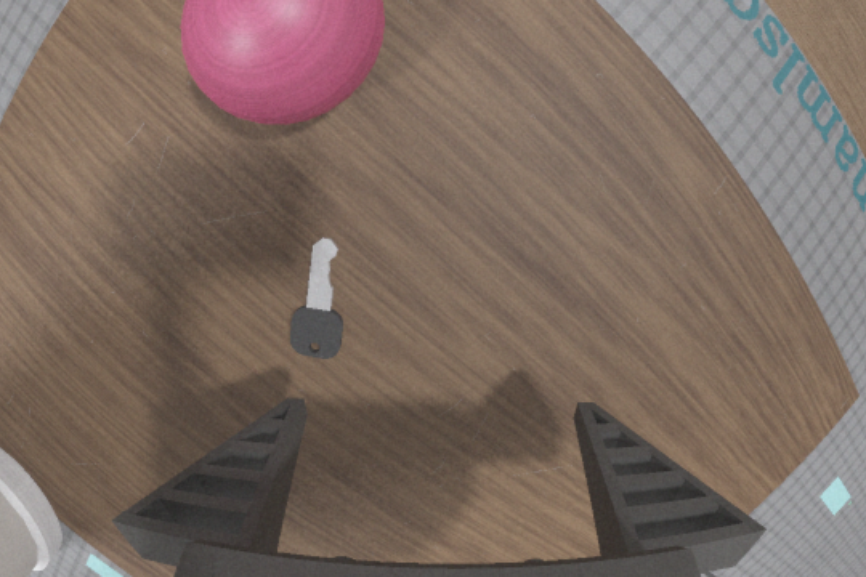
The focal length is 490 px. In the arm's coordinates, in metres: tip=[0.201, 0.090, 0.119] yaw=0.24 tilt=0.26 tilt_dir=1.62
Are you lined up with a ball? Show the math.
Ball: at (281, 53)
Where the gripper would land: (435, 355)
Offset right in the image ≈ -0.037 m
Offset up in the image ≈ 0.096 m
Image right, in the arm's axes = (cos(yaw), sin(yaw)) = (cos(0.24), sin(0.24)) = (0.971, 0.238)
Image up, in the arm's axes = (-sin(yaw), cos(yaw)) = (-0.238, 0.971)
Move = offset right × image right + offset up × image up = -0.037 × (0.971, 0.238) + 0.096 × (-0.238, 0.971) = (-0.059, 0.084) m
Goal = tip + move = (0.201, 0.090) + (-0.059, 0.084) = (0.142, 0.174) m
Distance to move = √((-0.059)² + 0.084²) = 0.103 m
Lined up (within 0.02 m)? 0.103 ≥ 0.02, so no
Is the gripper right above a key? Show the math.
Key: at (318, 308)
Where the gripper would land: (435, 355)
Offset right in the image ≈ -0.041 m
Offset up in the image ≈ 0.019 m
Image right, in the arm's axes = (cos(yaw), sin(yaw)) = (cos(0.24), sin(0.24)) = (0.971, 0.238)
Image up, in the arm's axes = (-sin(yaw), cos(yaw)) = (-0.238, 0.971)
Move = offset right × image right + offset up × image up = -0.041 × (0.971, 0.238) + 0.019 × (-0.238, 0.971) = (-0.044, 0.009) m
Goal = tip + move = (0.201, 0.090) + (-0.044, 0.009) = (0.157, 0.099) m
Distance to move = √((-0.044)² + 0.009²) = 0.045 m
Lined up (within 0.02 m)? 0.045 ≥ 0.02, so no
